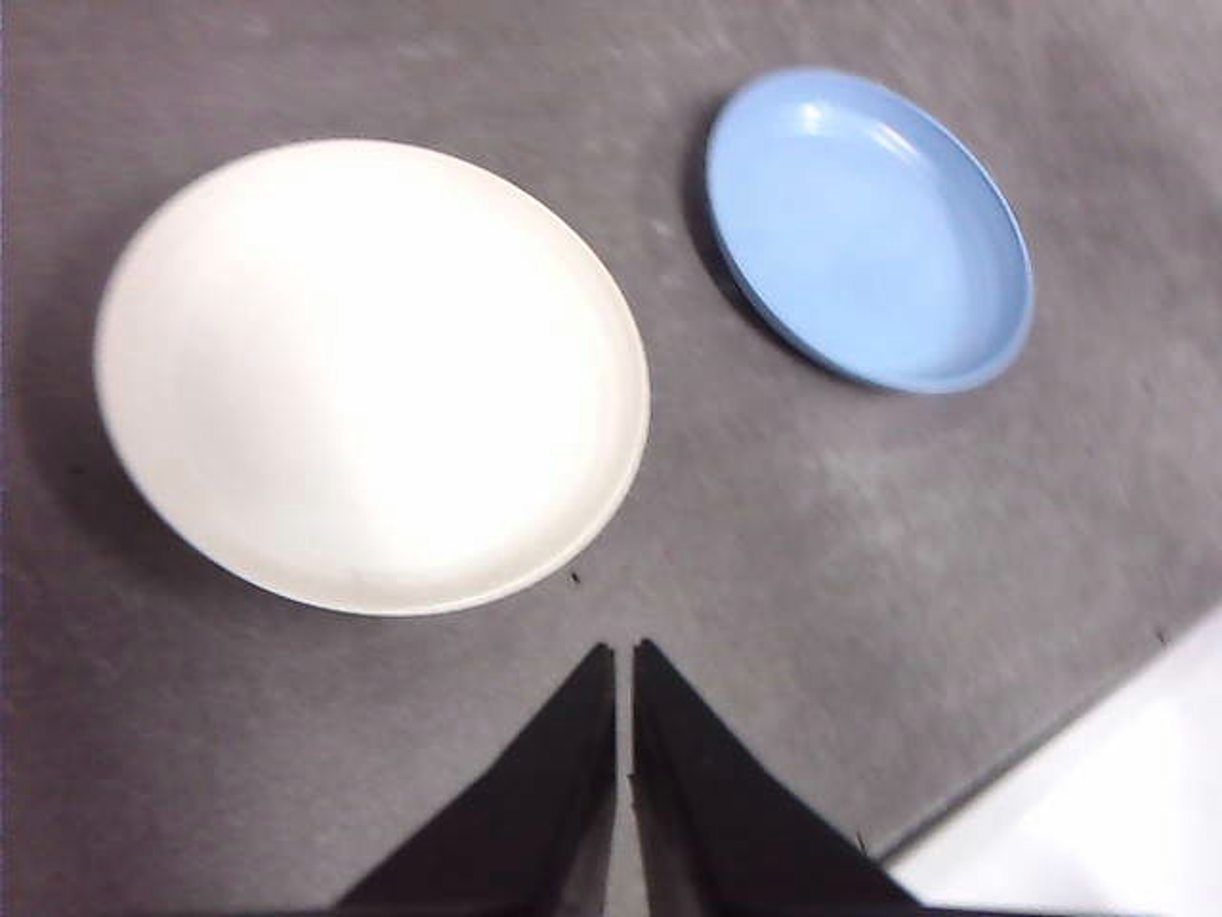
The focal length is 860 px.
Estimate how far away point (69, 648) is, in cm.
28.0
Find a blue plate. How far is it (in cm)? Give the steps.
Position in the image: (867, 234)
Endpoints: (731, 98), (1003, 370)
Size in the image = sqrt((1003 - 731)**2 + (370 - 98)**2) = 385 px
Actual size ~ 20.4 cm
Depth = focal length * actual size / size in the image = 860 * 20.4 / 385 = 45.6 cm
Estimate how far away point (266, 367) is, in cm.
33.3
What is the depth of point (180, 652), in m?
0.291
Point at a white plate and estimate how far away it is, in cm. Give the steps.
Position in the image: (371, 371)
Endpoints: (96, 377), (646, 377)
Size in the image = 646 - 96 = 550 px
Actual size ~ 20.4 cm
Depth = focal length * actual size / size in the image = 860 * 20.4 / 550 = 31.9 cm
